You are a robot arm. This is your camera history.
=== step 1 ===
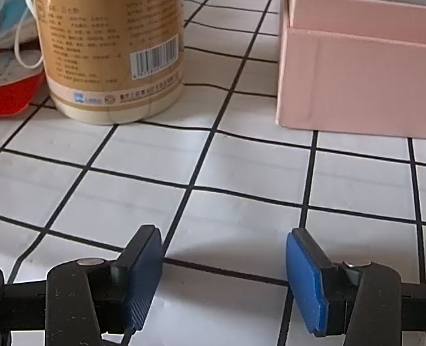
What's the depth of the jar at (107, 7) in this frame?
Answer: 17.8 cm
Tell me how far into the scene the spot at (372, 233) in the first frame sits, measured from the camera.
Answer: 16.8 cm
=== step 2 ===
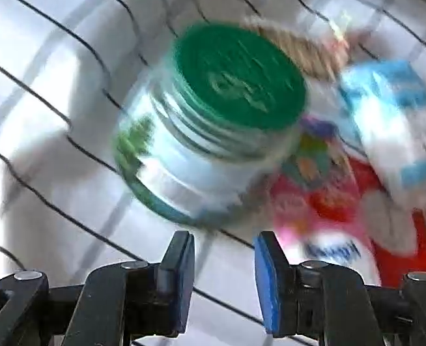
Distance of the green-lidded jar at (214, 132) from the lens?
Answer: 19.2 cm
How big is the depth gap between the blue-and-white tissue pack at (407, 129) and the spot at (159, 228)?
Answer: 5.2 cm
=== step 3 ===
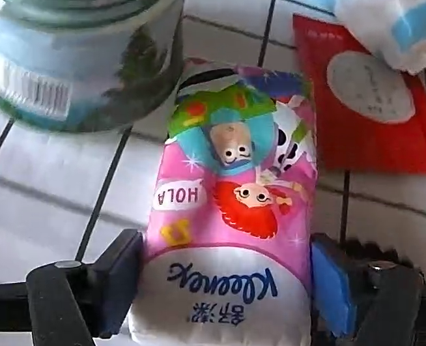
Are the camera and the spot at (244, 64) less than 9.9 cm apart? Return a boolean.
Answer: false
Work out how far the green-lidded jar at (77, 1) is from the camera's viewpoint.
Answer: 12.8 cm
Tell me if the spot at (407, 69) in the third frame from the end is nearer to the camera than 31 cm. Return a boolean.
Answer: true
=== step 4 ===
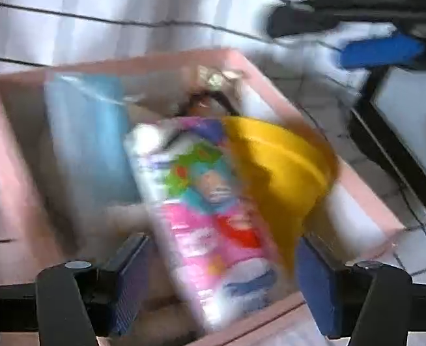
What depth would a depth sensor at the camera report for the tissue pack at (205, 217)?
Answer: 23.9 cm
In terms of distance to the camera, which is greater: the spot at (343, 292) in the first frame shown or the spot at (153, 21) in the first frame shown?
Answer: the spot at (153, 21) in the first frame shown
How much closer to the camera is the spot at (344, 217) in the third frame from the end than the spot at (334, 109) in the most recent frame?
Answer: 16.1 cm
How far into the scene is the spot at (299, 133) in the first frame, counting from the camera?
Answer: 21.1 cm
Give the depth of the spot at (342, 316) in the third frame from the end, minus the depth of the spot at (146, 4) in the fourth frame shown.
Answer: -23.8 cm
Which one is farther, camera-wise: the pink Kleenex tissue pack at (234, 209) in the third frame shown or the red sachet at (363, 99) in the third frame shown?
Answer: the red sachet
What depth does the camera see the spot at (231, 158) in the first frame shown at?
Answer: 19.8 cm
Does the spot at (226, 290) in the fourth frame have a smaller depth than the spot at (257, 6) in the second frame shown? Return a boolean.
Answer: true
